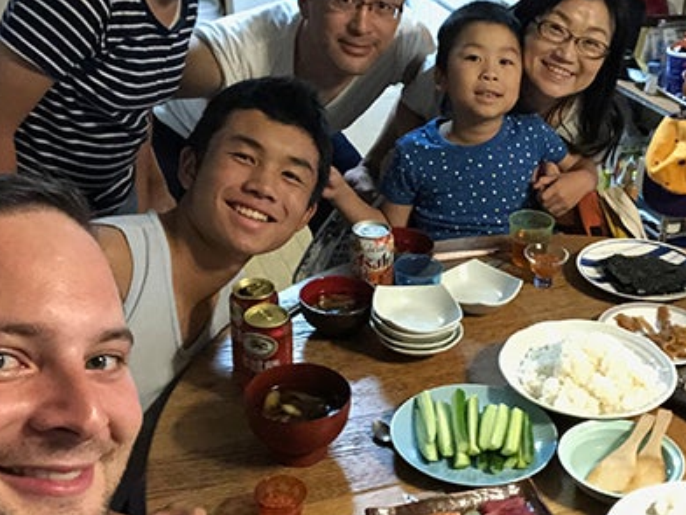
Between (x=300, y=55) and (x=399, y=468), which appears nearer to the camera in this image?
(x=399, y=468)

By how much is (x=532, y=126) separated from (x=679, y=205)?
1.06 metres

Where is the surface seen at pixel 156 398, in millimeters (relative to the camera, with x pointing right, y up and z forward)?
(-305, -232, 1635)

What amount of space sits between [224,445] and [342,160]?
4.54 ft

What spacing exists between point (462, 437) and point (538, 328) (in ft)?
1.10

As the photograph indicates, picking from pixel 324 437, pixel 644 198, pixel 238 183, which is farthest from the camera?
pixel 644 198

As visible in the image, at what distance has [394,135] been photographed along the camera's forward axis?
2.49 meters

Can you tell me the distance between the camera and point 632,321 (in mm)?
1686

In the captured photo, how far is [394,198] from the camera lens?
221cm

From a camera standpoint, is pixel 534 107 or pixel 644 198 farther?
pixel 644 198

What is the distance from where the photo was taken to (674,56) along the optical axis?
3082mm

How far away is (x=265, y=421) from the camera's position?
1326 mm

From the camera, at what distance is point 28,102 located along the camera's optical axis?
199cm

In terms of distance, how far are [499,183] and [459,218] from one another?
122 mm

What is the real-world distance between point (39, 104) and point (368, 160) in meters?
0.80

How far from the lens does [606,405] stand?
144cm

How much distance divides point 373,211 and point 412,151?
161mm

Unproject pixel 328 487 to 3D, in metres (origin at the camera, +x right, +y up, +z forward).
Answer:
(-0.02, -0.31, 1.33)

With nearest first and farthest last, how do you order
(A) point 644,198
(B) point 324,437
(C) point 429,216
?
(B) point 324,437
(C) point 429,216
(A) point 644,198

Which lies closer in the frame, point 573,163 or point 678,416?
point 678,416

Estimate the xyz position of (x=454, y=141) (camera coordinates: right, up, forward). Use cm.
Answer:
(25, 27, 220)

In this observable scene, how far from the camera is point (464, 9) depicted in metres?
2.16

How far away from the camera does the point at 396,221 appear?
7.25 feet
